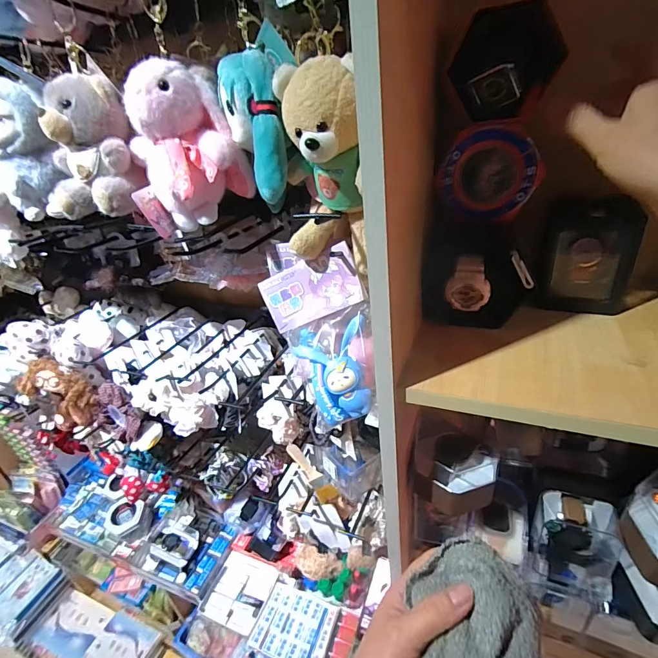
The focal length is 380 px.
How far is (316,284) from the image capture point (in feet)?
1.280

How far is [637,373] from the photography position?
30.9 centimetres

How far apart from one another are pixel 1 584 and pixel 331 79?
2.029 m

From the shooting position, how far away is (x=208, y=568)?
34.86 inches

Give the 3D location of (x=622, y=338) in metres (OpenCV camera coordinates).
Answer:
(0.269, 0.009, 0.348)

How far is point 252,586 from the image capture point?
2.795 feet

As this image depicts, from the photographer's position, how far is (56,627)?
132.0 cm

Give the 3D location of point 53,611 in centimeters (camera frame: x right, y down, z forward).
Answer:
(-98.7, 101.3, 136.0)

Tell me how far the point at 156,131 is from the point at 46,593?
172.9 cm

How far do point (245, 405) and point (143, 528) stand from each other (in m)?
0.621

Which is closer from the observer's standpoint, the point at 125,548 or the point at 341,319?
the point at 341,319

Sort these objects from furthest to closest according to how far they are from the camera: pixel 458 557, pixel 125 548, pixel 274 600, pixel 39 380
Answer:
pixel 125 548 > pixel 274 600 > pixel 39 380 > pixel 458 557

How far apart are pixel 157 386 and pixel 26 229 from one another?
0.982ft

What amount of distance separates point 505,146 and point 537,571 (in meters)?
0.480

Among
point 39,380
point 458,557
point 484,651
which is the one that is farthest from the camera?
point 39,380

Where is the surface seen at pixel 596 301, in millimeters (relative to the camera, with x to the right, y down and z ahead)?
(272, -28, 385)

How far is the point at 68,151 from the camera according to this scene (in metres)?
0.396

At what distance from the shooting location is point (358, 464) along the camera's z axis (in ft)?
1.815

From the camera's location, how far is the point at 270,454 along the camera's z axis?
741 millimetres

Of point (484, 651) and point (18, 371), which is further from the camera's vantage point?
point (18, 371)

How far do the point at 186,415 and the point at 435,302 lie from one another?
43.6cm

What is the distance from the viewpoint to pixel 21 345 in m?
0.639
